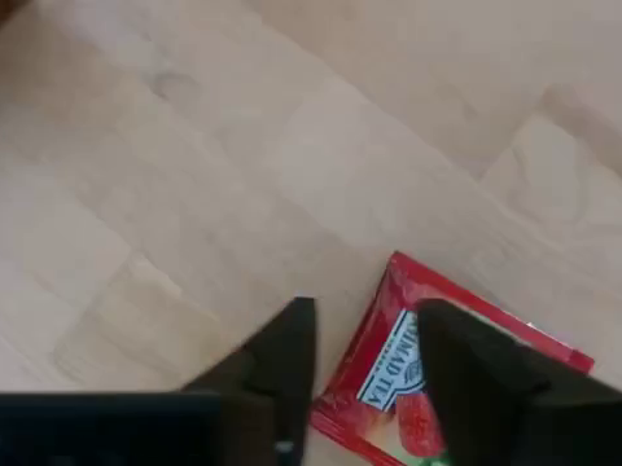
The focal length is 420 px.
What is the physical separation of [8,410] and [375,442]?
124 mm

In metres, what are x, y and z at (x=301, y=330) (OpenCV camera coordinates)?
(-0.002, 0.019, 0.080)

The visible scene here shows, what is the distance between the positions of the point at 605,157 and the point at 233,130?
132 millimetres

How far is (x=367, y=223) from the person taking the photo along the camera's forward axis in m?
0.145

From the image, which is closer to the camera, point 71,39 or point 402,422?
point 402,422

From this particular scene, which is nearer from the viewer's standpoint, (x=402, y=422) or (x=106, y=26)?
(x=402, y=422)

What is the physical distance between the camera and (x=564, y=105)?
0.146 meters

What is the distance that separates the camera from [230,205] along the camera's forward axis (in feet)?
0.485

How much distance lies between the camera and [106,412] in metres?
0.035

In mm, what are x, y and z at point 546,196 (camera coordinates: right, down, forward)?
(82, -13, 143)

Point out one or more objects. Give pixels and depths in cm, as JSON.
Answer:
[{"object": "red sachet", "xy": [391, 363], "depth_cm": 13.6}]

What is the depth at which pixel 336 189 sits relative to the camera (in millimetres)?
147

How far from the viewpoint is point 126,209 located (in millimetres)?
149

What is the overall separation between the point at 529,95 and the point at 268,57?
0.095 meters

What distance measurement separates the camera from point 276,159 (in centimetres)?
14.9

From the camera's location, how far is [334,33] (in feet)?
0.501

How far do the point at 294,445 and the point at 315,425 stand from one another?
0.072m
